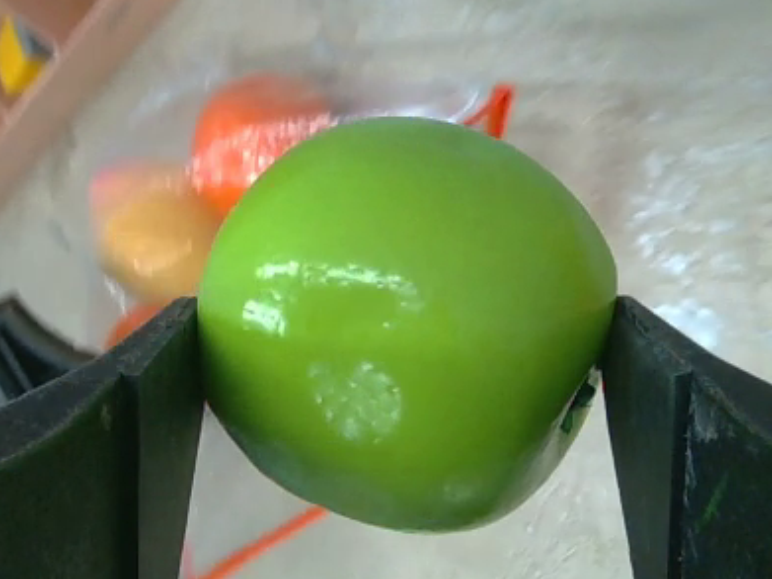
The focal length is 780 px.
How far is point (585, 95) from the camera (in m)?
0.325
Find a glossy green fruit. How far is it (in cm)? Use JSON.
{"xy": [405, 319], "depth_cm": 11.4}
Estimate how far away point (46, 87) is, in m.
0.515
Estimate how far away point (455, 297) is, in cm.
11.4
